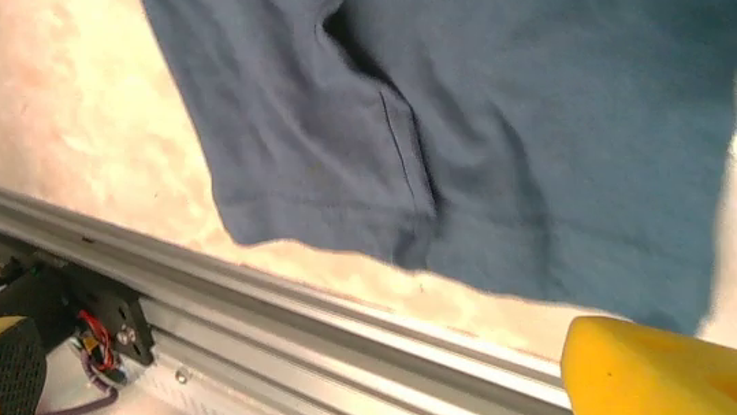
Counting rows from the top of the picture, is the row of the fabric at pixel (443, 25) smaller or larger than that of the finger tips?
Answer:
smaller
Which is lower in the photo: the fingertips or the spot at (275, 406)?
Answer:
the spot at (275, 406)
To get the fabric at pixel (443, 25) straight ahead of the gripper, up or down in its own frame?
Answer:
up
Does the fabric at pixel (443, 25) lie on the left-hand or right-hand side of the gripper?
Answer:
right
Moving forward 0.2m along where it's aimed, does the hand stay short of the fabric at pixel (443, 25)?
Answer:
no
